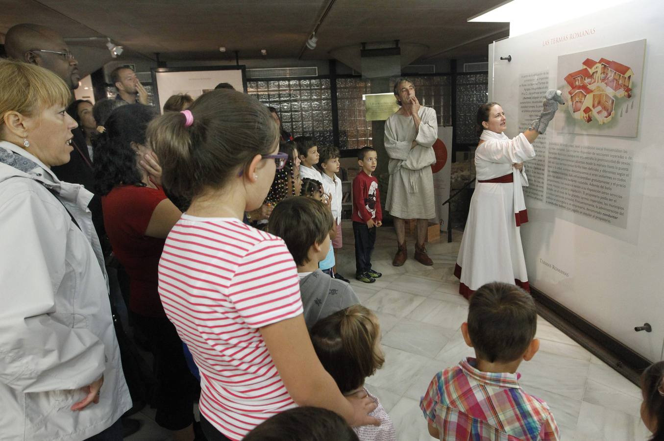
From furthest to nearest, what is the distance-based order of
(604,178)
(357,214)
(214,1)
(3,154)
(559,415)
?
1. (357,214)
2. (214,1)
3. (604,178)
4. (559,415)
5. (3,154)

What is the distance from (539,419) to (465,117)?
329 inches

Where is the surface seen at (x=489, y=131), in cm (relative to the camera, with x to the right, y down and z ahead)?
(127, -72, 341)

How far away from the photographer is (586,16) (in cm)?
270

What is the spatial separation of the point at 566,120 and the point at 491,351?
2301 mm

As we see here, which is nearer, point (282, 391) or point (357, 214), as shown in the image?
point (282, 391)

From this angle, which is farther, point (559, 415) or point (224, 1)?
point (224, 1)

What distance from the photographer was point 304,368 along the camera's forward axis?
830mm

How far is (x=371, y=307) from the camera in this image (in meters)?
3.64

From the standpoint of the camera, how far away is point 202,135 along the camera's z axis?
0.86m

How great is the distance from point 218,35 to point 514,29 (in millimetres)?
3089

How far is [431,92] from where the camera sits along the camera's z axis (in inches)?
337

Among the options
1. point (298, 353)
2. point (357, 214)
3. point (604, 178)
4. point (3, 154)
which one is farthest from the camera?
point (357, 214)

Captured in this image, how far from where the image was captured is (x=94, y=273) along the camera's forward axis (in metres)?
1.22

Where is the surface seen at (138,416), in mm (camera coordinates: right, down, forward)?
(-1082, 1097, 2369)

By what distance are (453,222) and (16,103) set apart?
5.95m

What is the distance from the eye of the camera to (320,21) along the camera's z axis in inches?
168

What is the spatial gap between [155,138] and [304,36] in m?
4.70

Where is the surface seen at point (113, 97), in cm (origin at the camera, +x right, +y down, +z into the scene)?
(-200, -112, 388)

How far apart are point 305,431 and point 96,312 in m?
0.88

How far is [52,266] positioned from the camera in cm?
106

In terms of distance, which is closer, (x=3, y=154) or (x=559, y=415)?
(x=3, y=154)

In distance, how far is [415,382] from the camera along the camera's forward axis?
2.53 meters
